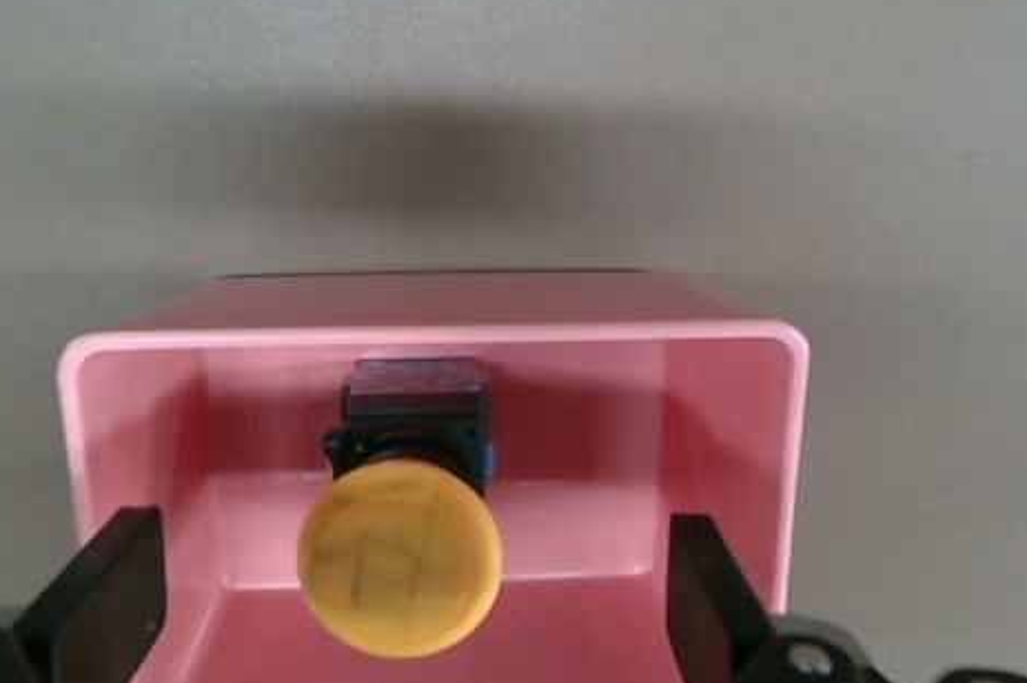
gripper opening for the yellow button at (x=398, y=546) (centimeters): 3.7
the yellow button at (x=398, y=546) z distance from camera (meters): 0.154
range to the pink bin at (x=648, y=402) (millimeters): 246
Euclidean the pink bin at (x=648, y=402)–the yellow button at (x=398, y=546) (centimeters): 11.1
